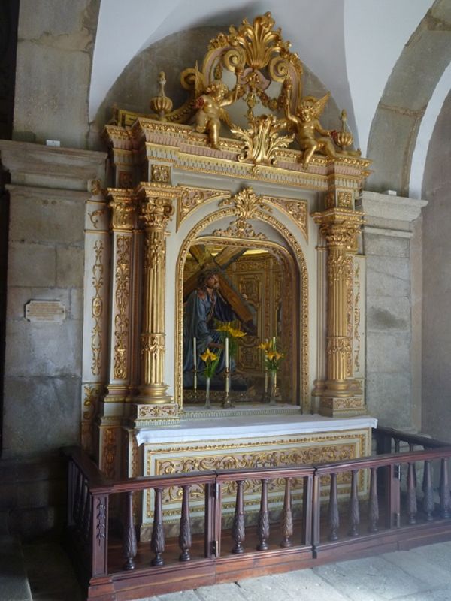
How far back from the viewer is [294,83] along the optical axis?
511cm

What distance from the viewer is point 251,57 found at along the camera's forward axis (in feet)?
16.2

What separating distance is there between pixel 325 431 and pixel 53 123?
10.6 ft

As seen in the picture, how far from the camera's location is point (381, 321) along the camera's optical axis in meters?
5.46

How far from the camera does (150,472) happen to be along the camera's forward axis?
4117 millimetres

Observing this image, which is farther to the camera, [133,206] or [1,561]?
[133,206]

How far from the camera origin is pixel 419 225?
5.82 metres

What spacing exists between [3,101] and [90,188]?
927 millimetres

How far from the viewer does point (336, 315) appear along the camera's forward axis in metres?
5.07

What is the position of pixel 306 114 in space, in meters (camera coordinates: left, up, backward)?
(-0.70, 1.60, -5.00)

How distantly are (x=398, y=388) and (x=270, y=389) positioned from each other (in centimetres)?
127

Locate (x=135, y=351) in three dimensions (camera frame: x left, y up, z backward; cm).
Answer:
(70, -40, -452)

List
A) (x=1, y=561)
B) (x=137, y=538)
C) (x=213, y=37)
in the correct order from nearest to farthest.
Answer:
1. (x=1, y=561)
2. (x=137, y=538)
3. (x=213, y=37)

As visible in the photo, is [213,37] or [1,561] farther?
[213,37]

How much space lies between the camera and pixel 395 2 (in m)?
4.91

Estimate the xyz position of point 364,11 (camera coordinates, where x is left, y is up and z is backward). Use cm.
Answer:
(-119, 246, -495)

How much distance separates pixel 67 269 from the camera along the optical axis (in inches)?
171

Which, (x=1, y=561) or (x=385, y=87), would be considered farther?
(x=385, y=87)

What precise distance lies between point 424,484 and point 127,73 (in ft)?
13.0

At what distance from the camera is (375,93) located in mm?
5402

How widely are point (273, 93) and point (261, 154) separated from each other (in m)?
0.85

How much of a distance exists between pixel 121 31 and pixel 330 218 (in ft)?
7.52

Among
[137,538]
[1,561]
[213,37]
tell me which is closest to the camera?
[1,561]
